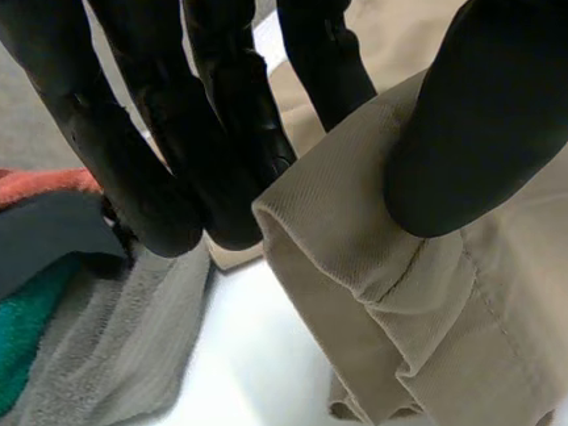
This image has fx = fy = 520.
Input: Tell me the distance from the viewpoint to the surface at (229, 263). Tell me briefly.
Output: About 34.8 cm.
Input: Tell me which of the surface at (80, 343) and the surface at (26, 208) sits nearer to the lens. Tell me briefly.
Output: I'd say the surface at (80, 343).
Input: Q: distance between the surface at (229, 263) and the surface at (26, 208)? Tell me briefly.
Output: Around 14.4 cm.
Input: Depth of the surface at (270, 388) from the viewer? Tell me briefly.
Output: I'd say 26.2 cm.
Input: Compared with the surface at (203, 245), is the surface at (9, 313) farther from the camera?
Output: no
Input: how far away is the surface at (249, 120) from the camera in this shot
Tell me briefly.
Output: Depth: 13.6 cm.
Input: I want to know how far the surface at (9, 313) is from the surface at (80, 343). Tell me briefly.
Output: About 4.3 cm apart.
